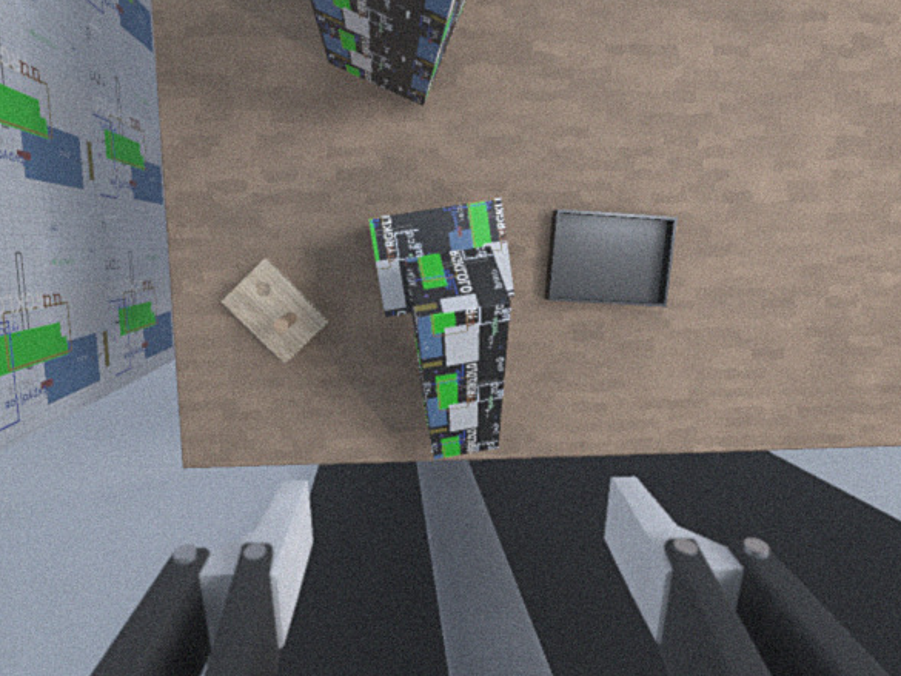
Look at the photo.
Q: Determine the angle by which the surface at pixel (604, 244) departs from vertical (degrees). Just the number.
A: 90
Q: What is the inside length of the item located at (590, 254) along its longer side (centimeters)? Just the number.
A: 9
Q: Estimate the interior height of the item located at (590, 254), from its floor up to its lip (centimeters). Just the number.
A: 1
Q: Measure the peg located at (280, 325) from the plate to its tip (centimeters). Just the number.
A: 4
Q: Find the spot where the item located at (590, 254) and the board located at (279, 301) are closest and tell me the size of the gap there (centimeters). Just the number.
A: 16
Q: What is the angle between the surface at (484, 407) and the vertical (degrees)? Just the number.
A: 48
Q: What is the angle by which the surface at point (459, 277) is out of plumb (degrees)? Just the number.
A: 42
